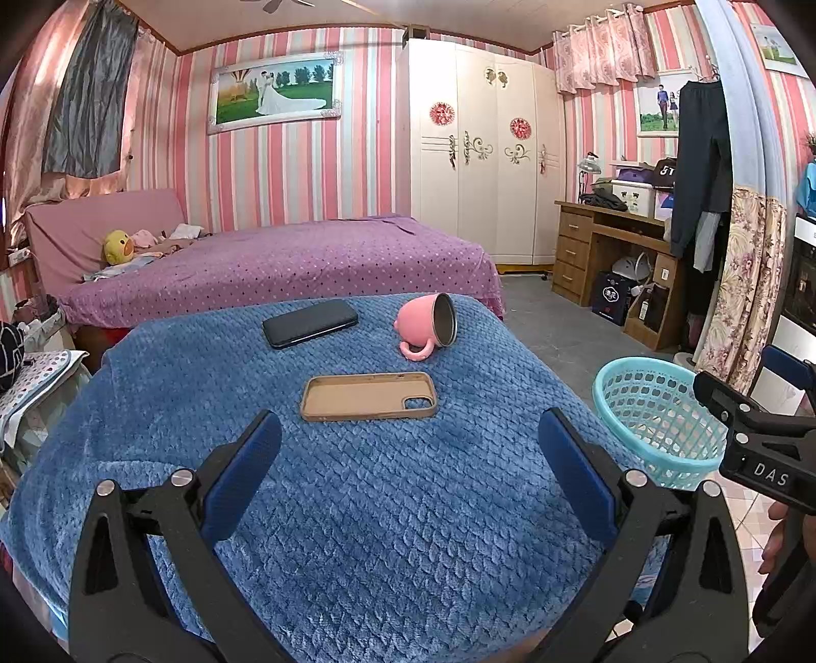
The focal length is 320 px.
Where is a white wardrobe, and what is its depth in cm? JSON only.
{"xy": [479, 153], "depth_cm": 234.4}
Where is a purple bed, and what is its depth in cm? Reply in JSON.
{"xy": [286, 264], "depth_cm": 109.9}
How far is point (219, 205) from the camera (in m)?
2.52
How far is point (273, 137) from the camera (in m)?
2.40
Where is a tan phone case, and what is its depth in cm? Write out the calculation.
Position in the image: (367, 396)
Edges: (301, 399), (436, 394)
Size in pixels = sqrt((436 - 301)**2 + (399 - 394)**2) = 135 px
Real size ~ 15.4 cm
Depth = focal length * real size / size in pixels = 320 * 15.4 / 135 = 36.5 cm
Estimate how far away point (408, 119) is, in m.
2.21
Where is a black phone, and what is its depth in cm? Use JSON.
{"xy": [310, 323], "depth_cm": 49.4}
